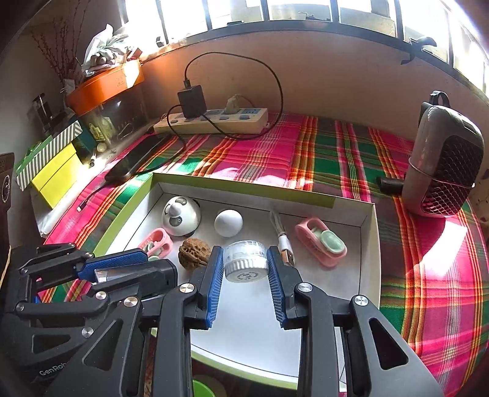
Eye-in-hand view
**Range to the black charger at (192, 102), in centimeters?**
~33 centimeters

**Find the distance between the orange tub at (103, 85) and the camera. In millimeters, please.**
~288 millimeters

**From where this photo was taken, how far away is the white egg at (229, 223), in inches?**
~6 inches

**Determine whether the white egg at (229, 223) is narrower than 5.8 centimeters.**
yes

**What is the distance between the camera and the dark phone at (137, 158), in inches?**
~12 inches

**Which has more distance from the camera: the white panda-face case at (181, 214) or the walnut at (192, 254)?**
the white panda-face case

